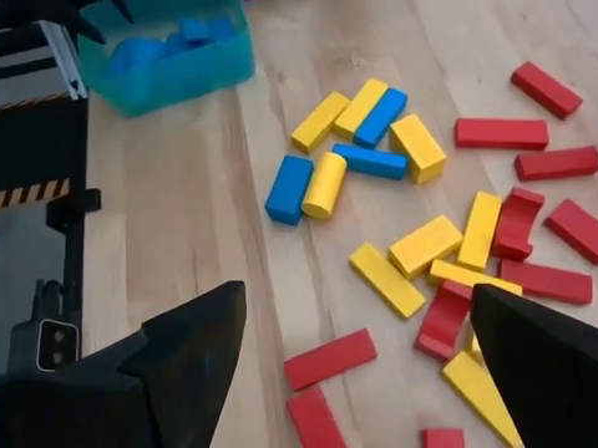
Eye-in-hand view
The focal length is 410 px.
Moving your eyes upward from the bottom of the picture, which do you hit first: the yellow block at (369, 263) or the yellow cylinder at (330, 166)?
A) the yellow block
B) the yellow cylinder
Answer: A
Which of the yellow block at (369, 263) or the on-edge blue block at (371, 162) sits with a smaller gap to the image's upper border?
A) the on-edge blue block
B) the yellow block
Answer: A
